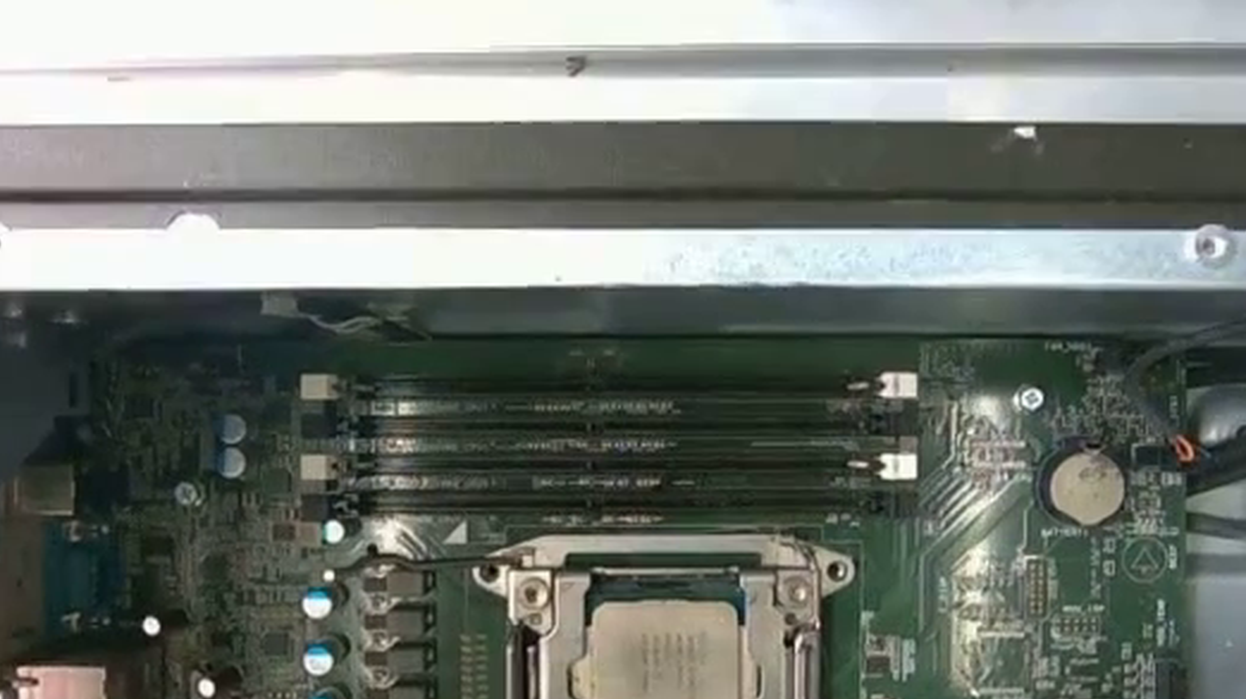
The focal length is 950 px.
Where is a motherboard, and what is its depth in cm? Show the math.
Location: (390, 602)
Edge pixels: (11, 679), (1180, 630)
Apparent size = sqrt((1180 - 11)^2 + (679 - 630)^2) = 1170 px
Physical size: about 30.8 cm
Depth = focal length * physical size / apparent size = 950 * 30.8 / 1170 = 25.0 cm
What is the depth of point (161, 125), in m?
0.11
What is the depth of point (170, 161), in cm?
10.7
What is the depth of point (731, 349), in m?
0.26
